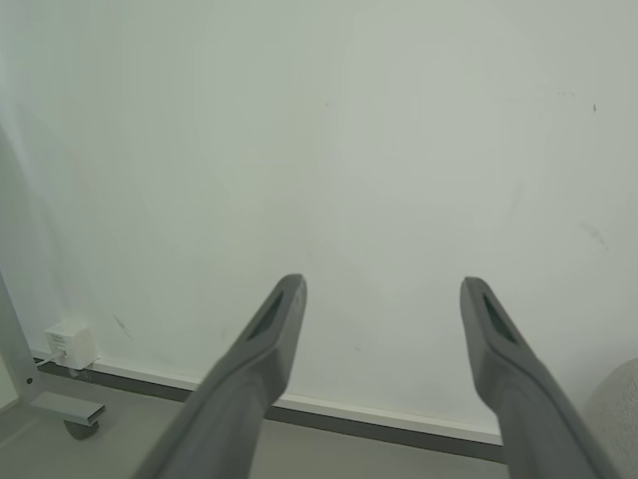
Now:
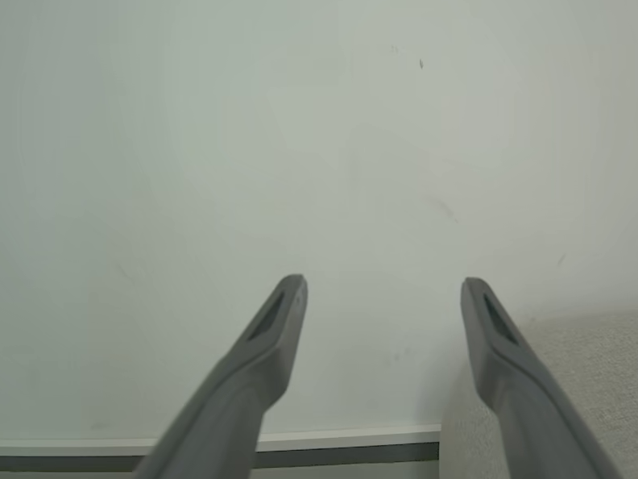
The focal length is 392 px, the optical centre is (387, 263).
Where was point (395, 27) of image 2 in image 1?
[574, 78]
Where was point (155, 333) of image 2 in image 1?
[330, 313]
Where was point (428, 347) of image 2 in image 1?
[561, 362]
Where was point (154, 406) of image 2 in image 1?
[316, 373]
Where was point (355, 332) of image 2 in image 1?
hidden
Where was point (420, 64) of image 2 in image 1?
[593, 109]
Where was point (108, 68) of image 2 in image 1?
[335, 106]
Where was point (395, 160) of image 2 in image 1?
[556, 191]
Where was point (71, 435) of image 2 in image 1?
hidden
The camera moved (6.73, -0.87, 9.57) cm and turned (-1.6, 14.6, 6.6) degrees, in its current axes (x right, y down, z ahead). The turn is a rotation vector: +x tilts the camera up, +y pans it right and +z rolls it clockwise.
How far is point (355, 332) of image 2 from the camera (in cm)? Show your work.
Match in image 1: hidden, so can't triangulate
Estimated depth ≈ 56.5 cm
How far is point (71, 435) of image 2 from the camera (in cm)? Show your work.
Match in image 1: hidden, so can't triangulate
Estimated depth ≈ 63.0 cm
